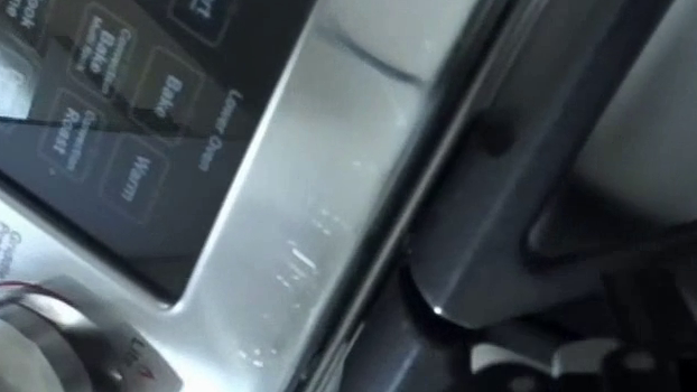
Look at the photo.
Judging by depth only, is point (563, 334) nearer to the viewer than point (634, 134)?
yes
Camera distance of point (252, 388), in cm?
20.5 centimeters
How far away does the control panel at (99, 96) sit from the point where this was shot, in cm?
20.8 centimeters
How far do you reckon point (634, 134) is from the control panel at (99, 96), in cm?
15.2 centimeters
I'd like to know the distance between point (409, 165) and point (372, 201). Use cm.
1.1 centimeters
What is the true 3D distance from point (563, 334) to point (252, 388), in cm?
7.8 centimeters
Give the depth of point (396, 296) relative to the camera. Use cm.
18.8 centimeters
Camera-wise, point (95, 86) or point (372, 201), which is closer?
point (372, 201)
